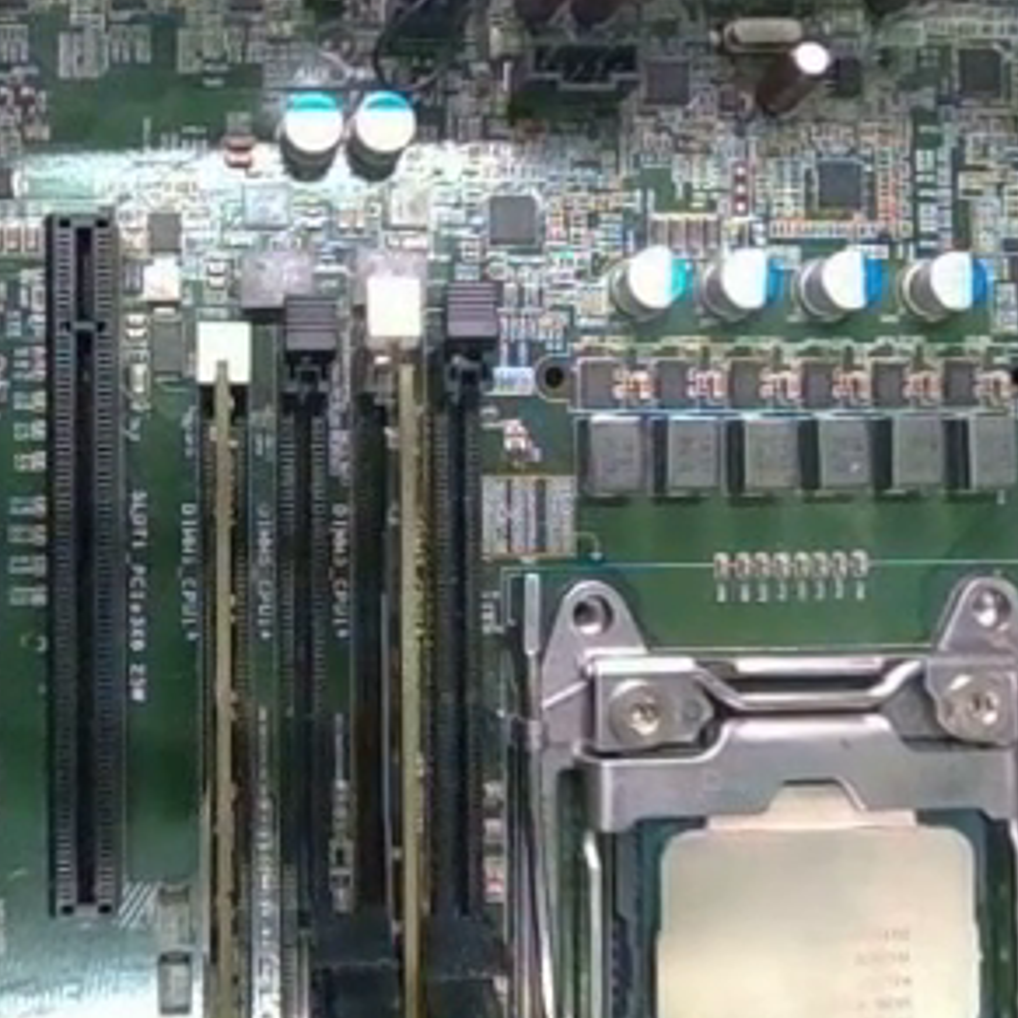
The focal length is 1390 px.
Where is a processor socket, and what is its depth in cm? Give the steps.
Location: (813, 932)
Edge pixels: (658, 955), (980, 946)
Size in pixels = √((980 − 658)² + (955 − 946)²) = 322 px
Actual size ≈ 4.3 cm
Distance from the camera = focal length × actual size / size in pixels = 1390 × 4.3 / 322 = 18.6 cm
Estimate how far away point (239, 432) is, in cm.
18.2
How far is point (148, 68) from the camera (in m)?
0.187
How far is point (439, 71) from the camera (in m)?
0.189
